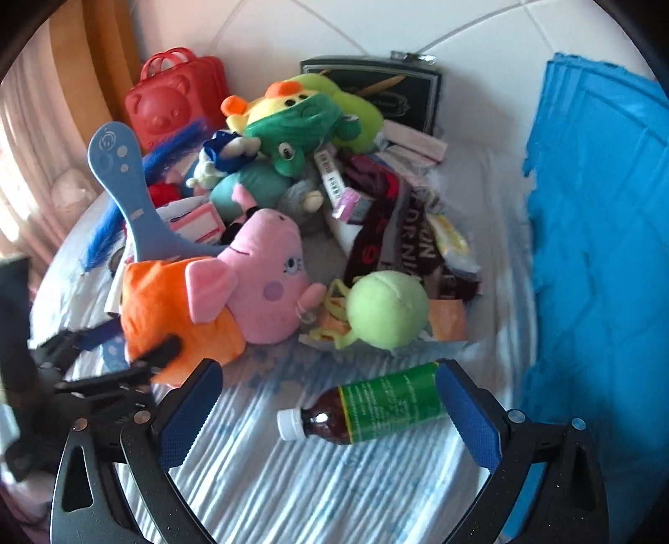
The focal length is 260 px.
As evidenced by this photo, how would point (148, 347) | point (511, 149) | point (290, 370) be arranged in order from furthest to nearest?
point (511, 149)
point (290, 370)
point (148, 347)

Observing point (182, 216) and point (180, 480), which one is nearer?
point (180, 480)

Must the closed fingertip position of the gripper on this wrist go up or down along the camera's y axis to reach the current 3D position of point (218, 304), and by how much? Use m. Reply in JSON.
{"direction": "up", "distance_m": 0.022}

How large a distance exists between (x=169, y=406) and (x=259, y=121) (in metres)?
0.288

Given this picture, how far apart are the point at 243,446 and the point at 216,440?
0.092 feet

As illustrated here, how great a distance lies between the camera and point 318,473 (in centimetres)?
17.9

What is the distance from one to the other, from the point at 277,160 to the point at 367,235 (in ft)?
0.428

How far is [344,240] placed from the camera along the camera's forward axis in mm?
275

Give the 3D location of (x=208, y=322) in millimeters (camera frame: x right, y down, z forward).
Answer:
(-91, 27, 177)

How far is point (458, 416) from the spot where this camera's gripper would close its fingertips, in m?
0.070

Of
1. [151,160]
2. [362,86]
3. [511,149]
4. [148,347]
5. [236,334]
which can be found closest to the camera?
[148,347]

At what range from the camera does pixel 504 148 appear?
48.0 cm

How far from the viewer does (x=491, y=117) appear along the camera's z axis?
0.431 m

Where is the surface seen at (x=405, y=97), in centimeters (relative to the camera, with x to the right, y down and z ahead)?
(14.3, -35.5, 37.6)

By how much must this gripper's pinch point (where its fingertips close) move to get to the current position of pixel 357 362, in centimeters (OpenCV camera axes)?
(2.6, 3.6, 10.7)

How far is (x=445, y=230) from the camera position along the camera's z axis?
259 mm

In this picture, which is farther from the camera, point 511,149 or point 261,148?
point 511,149

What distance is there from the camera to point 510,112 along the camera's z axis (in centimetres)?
39.7

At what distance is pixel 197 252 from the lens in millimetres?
226

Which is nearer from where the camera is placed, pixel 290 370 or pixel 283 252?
pixel 283 252

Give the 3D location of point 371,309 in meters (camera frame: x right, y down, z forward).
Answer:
(0.031, 0.018, 0.188)

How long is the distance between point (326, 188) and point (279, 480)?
0.975 ft

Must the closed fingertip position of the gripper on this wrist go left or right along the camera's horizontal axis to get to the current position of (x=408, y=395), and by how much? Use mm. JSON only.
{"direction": "right", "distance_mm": 57}

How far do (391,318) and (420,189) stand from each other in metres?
0.171

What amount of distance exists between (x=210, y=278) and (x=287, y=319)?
0.254ft

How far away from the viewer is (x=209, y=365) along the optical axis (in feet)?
0.327

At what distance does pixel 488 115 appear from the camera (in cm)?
43.0
